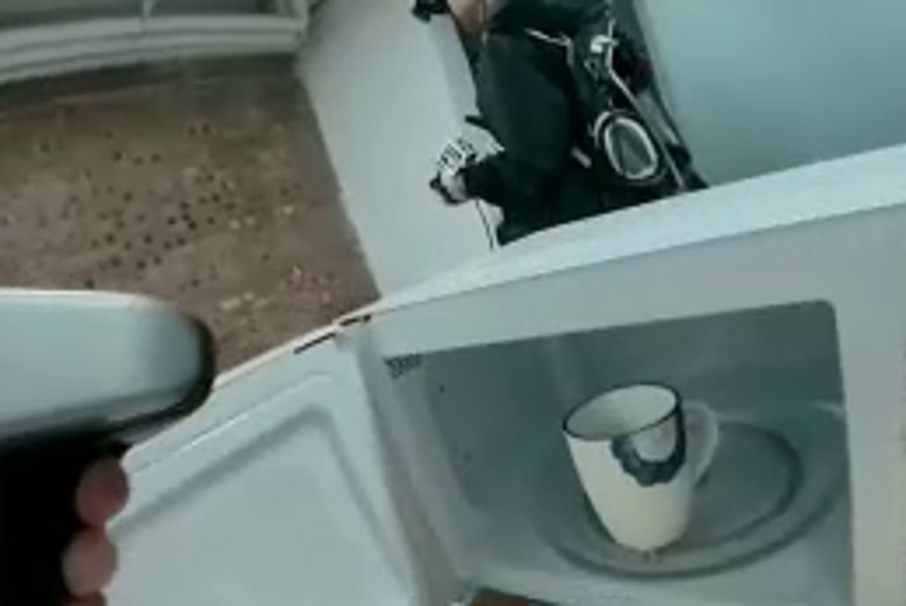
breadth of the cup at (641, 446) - 0.089 m.
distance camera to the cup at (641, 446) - 0.308 m.
